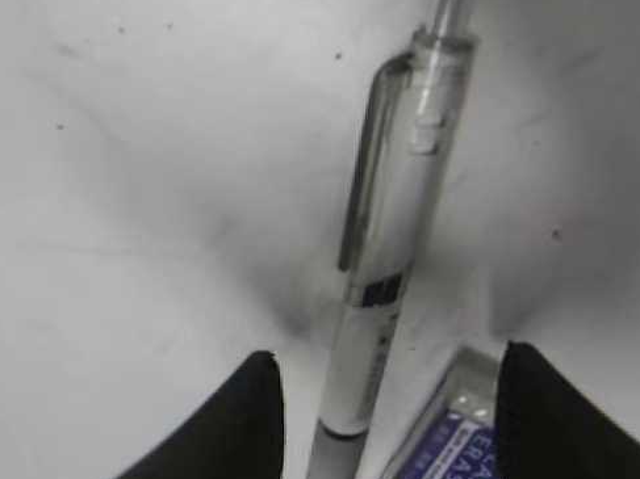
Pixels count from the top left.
Input: What forward advance puts the fingertips level with the blue-and-white eraser?
Output: 9 mm
Input: Looking at the image, is the blue-and-white eraser situated on the gripper's left or right?
Output: Right
Input: Up or down, in the image from the gripper's camera, to point the fingers at the blue-and-white eraser?
Output: Down
